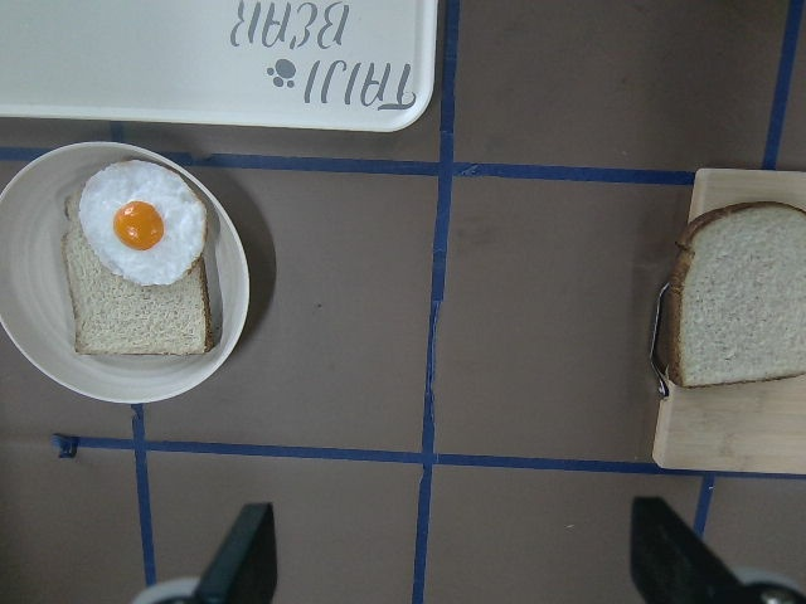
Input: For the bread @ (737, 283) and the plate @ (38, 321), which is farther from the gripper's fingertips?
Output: plate
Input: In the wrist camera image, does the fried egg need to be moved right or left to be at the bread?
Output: right
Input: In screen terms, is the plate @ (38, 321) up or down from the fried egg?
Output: down
